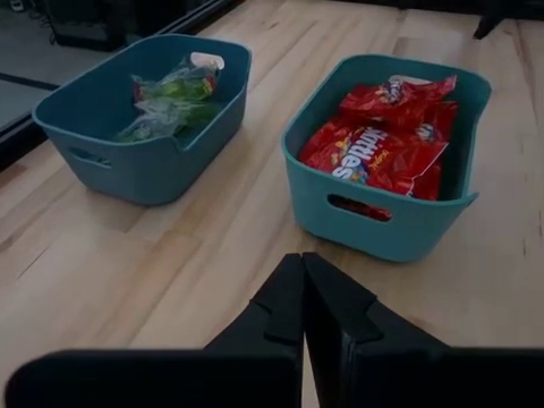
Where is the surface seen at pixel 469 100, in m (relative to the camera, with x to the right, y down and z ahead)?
(0.133, -0.070, 0.249)

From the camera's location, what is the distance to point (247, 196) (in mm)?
256

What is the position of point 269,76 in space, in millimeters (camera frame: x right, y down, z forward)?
(-3, -135, 389)

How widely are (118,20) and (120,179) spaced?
2819mm

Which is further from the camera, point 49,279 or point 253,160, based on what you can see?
point 253,160

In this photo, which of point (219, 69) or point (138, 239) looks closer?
point (138, 239)

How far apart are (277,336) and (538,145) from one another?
32.6 centimetres

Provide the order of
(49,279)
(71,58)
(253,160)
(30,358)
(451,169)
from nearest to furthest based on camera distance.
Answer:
(30,358) < (49,279) < (451,169) < (253,160) < (71,58)

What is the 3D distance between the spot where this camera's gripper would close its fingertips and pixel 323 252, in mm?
114

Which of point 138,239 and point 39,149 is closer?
point 138,239

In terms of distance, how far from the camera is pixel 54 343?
178mm

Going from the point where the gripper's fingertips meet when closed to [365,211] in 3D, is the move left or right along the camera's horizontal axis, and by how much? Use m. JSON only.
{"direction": "right", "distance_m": 0.041}

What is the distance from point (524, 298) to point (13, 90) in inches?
107.00

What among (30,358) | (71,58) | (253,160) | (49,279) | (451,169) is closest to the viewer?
(30,358)

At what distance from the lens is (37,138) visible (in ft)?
0.98

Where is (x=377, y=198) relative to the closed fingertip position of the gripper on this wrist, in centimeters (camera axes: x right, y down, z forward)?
(4.3, -2.3, 6.6)

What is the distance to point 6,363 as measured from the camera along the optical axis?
0.17 meters

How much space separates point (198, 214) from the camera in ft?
0.80

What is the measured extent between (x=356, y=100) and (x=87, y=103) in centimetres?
19.4

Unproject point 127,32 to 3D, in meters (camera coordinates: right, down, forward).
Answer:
(-0.991, -1.176, 2.487)

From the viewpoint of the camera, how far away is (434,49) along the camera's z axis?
1.440ft

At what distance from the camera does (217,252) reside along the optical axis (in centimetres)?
22.1

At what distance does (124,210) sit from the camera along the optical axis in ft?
0.81

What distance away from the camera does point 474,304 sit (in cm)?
19.5

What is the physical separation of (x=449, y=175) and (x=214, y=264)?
0.523 ft

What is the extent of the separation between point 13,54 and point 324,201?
125.79 inches

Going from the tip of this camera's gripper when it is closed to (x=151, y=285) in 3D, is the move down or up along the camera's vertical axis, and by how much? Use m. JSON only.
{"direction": "down", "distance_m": 0.025}
